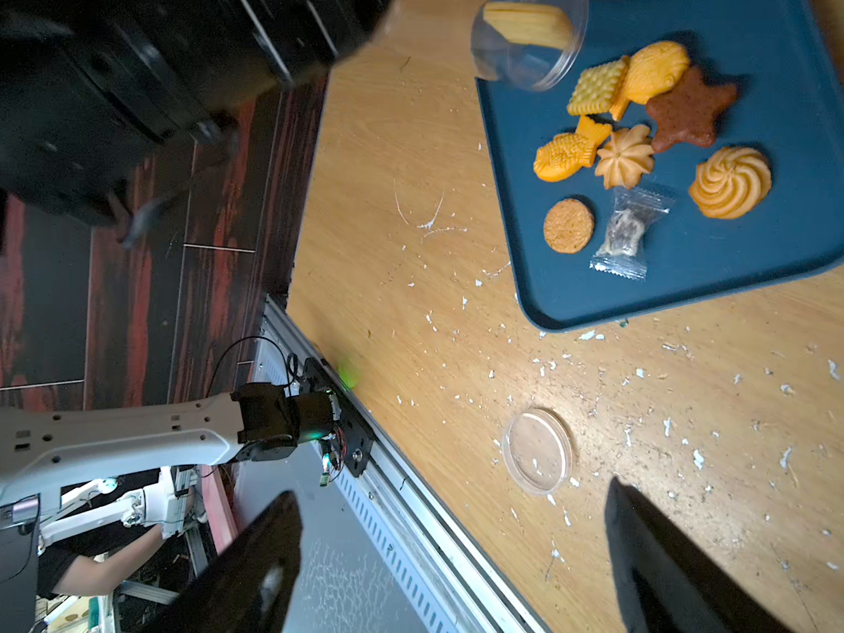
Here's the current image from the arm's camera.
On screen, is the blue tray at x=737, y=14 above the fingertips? Yes.
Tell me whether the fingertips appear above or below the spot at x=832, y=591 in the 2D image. Above.
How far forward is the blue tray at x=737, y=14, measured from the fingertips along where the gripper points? About 23 centimeters.
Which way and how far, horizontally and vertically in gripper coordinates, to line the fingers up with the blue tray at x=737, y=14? Right 18 centimeters, then up 13 centimeters.
